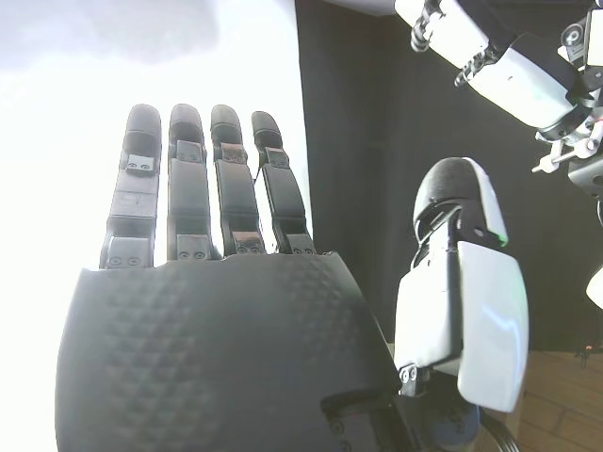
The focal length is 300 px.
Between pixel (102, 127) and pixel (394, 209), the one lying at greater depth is pixel (394, 209).
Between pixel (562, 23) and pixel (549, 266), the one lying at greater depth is pixel (549, 266).
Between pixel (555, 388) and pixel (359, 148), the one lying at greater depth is pixel (555, 388).
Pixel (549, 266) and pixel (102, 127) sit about 104.0 cm from each other.
